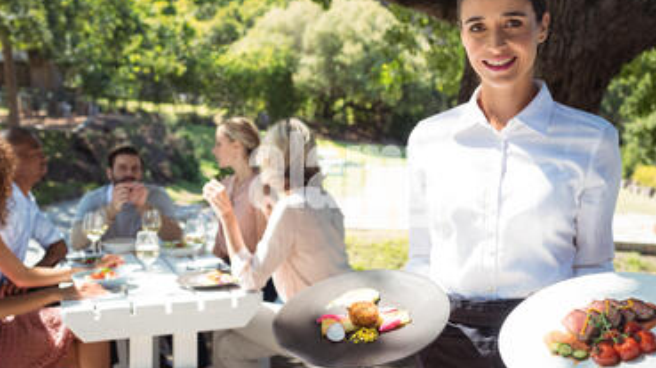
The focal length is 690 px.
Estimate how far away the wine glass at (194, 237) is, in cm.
380.1
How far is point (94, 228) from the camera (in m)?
3.541
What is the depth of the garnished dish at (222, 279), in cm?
314.1
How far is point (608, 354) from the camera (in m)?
1.417
